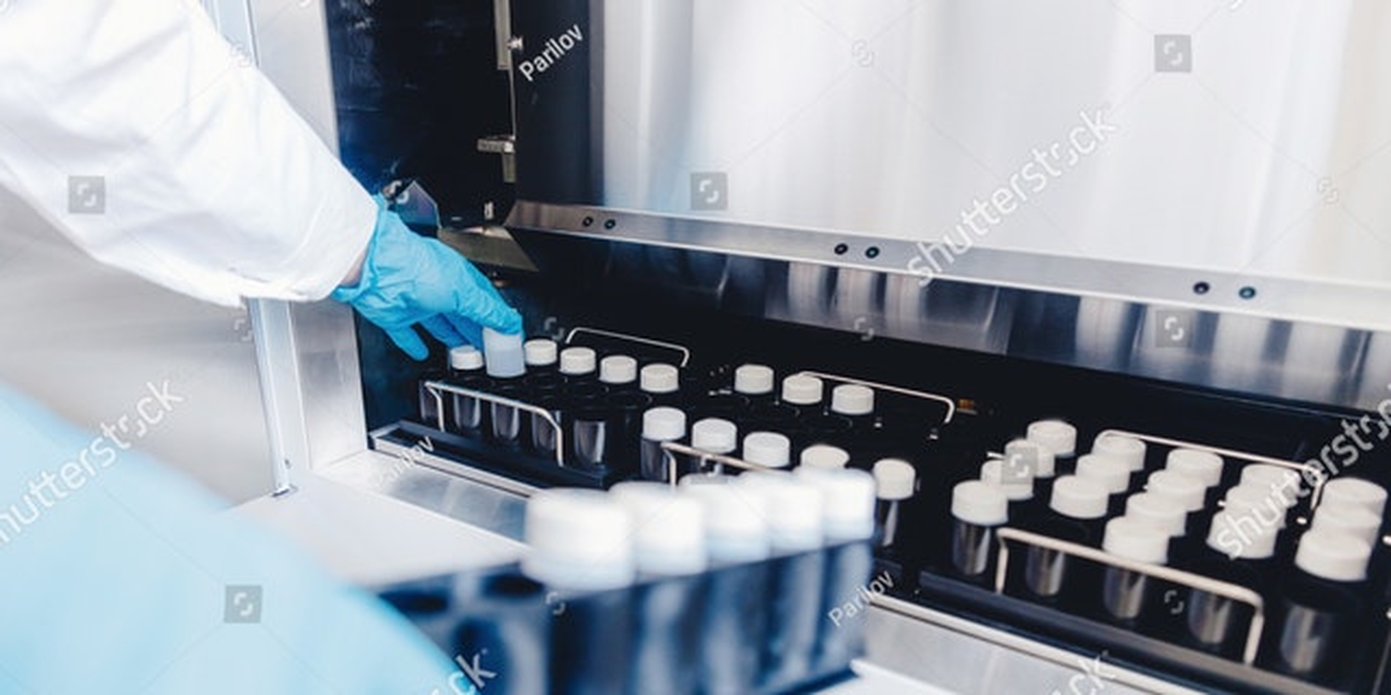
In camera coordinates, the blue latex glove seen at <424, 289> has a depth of 96.6cm.
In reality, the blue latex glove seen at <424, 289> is 9.7cm wide.
